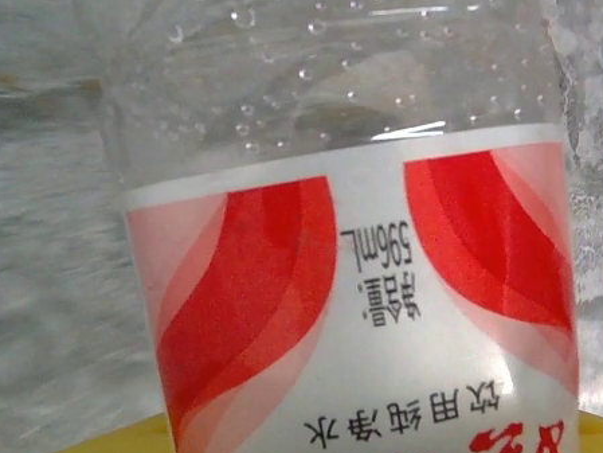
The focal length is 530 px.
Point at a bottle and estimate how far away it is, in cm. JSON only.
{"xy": [316, 288], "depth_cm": 5.4}
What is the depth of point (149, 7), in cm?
14.1
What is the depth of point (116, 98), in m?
0.142
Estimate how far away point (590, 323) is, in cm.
15.5
